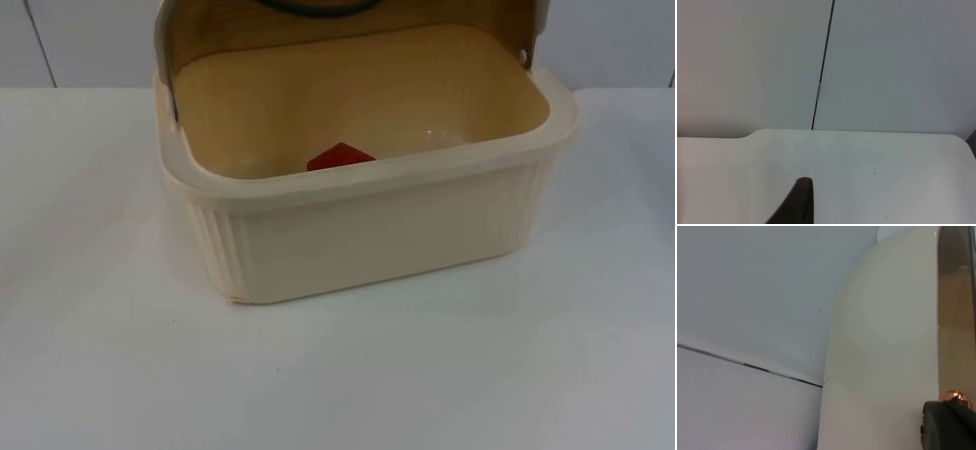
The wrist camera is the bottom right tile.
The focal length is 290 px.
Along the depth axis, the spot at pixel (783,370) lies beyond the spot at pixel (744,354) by 5.9 cm.
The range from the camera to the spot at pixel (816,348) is 46.2 cm.
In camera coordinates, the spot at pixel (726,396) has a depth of 35.0 cm.
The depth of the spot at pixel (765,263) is 34.4 cm.
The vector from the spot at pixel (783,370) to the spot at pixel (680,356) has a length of 14.9 cm.
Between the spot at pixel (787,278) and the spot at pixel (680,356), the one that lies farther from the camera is the spot at pixel (787,278).
